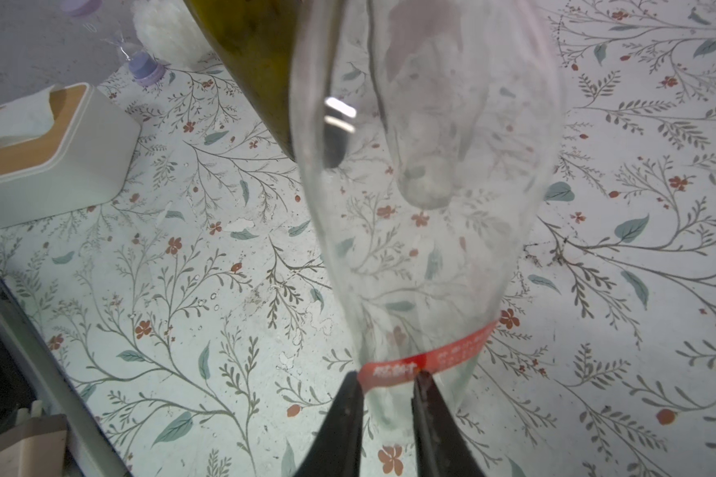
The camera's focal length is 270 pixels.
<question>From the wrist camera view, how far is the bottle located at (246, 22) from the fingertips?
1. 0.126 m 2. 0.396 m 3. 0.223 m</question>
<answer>3. 0.223 m</answer>
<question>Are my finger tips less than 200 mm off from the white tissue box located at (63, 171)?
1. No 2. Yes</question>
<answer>1. No</answer>
